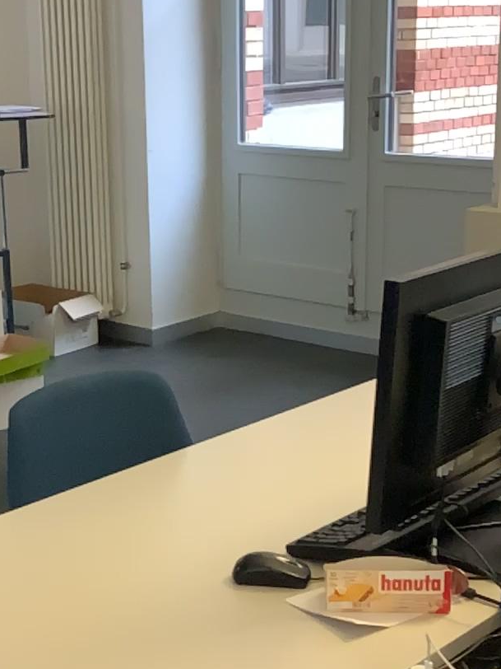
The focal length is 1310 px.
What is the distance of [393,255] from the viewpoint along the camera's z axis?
500 centimetres

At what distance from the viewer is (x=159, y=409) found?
8.25ft

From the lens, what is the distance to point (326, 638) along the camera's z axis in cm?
172

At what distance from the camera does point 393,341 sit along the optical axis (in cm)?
180

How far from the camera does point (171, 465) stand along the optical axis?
7.77ft

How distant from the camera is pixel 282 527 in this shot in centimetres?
209
